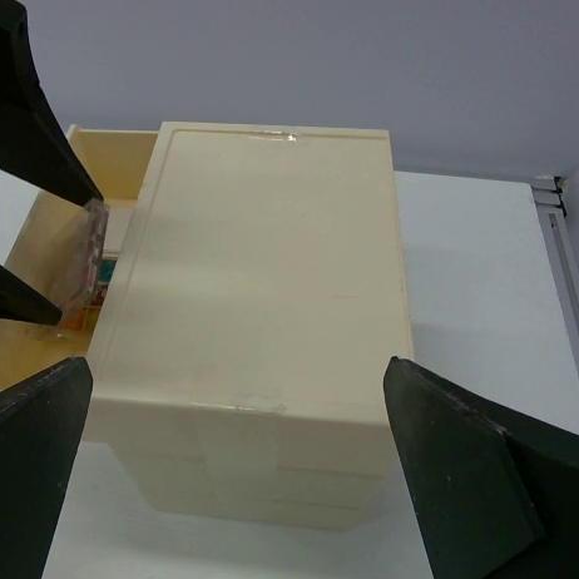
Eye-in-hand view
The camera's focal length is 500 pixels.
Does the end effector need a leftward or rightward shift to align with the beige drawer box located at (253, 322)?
Right.
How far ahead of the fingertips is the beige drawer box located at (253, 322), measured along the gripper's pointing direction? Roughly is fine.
About 0.08 meters.
